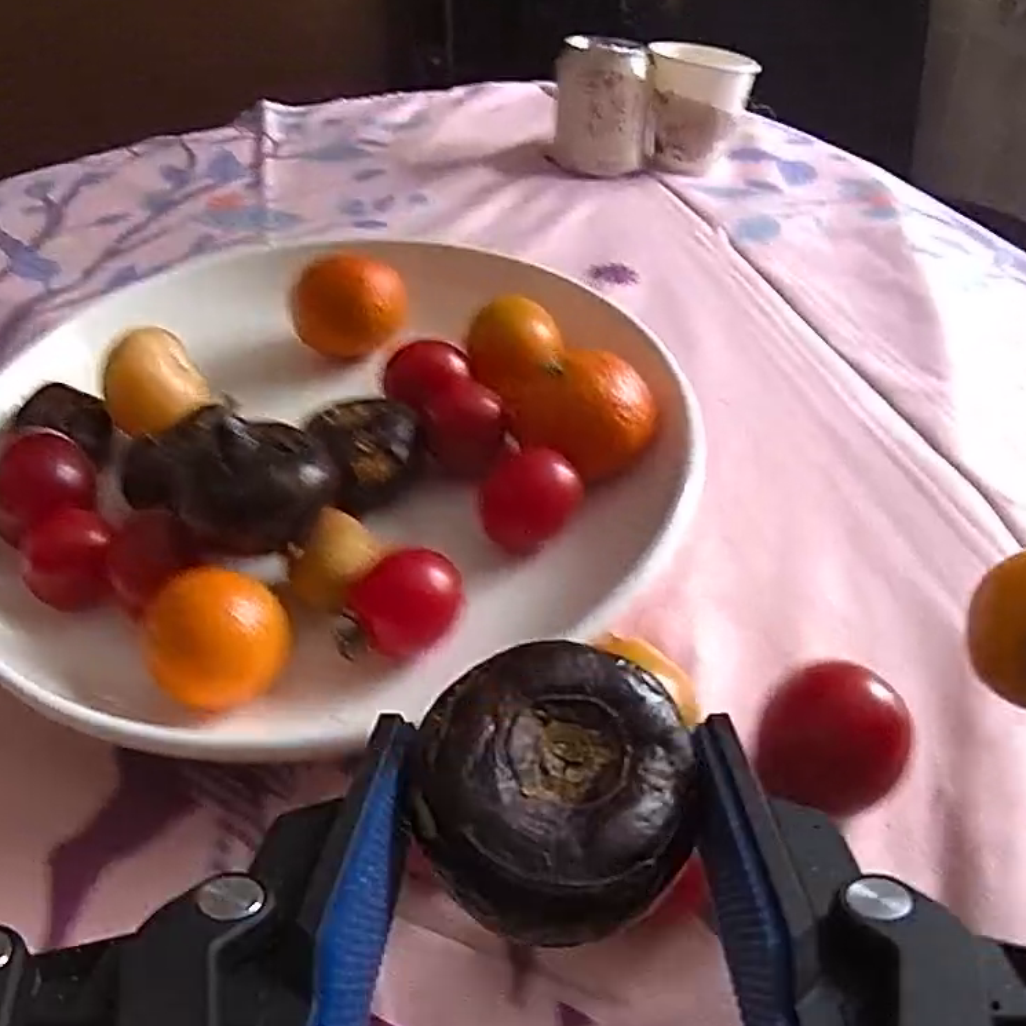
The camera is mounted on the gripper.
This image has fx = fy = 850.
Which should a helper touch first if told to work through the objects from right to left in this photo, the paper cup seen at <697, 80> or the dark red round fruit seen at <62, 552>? the paper cup
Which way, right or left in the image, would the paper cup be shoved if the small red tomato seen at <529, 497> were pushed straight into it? right
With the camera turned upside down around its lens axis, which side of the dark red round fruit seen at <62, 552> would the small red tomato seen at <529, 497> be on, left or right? left
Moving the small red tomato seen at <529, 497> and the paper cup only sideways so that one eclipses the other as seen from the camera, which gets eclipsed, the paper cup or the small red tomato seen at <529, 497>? the paper cup
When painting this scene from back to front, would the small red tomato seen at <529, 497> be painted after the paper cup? yes
